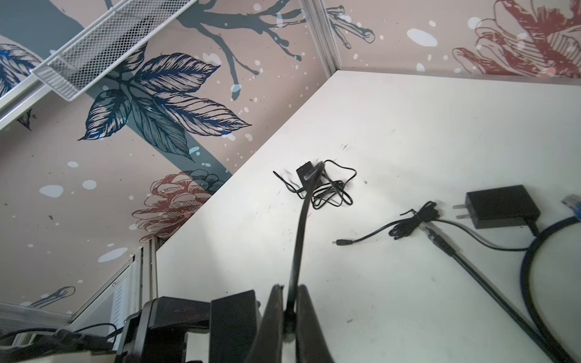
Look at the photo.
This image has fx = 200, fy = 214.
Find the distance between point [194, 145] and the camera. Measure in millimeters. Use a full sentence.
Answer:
The z-distance from the camera to point [194, 145] is 554 mm.
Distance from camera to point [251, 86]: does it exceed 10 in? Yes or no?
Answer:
Yes
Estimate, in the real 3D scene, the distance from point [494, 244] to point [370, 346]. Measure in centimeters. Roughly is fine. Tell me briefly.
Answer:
Straight-line distance, point [494, 244] to point [370, 346]: 17 cm.
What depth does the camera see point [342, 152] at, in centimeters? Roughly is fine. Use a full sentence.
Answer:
Seen from the camera, point [342, 152] lies at a depth of 41 cm.
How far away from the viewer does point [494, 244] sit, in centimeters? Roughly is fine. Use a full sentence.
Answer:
In camera coordinates, point [494, 244] has a depth of 22 cm.
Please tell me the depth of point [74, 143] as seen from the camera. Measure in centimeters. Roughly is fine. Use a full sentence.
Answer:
Relative to the camera, point [74, 143] sits at a depth of 43 cm.
